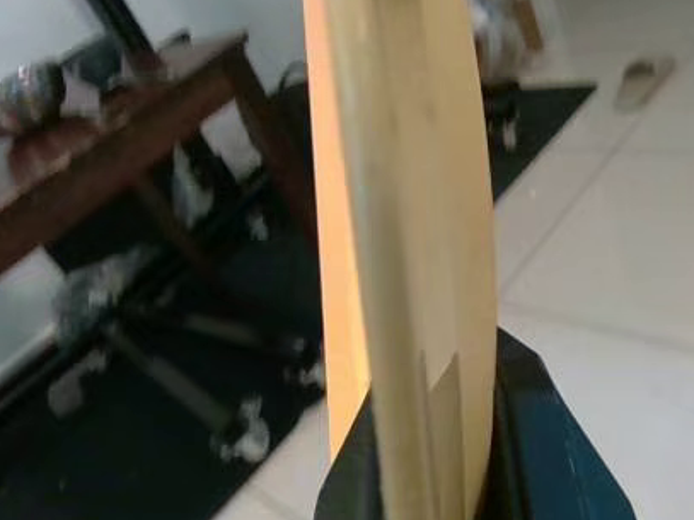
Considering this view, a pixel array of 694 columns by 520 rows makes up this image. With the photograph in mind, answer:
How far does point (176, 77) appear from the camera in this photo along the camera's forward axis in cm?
88.7

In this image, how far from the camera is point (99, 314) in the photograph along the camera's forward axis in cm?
154.6

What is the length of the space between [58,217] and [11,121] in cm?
22.5

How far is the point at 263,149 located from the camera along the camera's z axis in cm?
97.2

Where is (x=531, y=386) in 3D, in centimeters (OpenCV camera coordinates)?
(2.2, 1.5, 8.1)

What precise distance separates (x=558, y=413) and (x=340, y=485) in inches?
1.01

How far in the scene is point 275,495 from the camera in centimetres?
108.7

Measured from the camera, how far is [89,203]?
0.836 meters

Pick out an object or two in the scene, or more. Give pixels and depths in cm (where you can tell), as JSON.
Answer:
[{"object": "dark wooden table", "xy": [48, 181], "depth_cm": 79.7}, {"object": "plate", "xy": [398, 249]}]

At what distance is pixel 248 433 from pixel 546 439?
1101mm

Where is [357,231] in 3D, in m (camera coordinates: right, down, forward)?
(0.001, -0.003, 0.060)

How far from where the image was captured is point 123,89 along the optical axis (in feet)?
3.108

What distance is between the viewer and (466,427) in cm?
7.0

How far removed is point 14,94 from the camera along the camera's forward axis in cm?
94.4

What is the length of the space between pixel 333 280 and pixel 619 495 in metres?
0.075
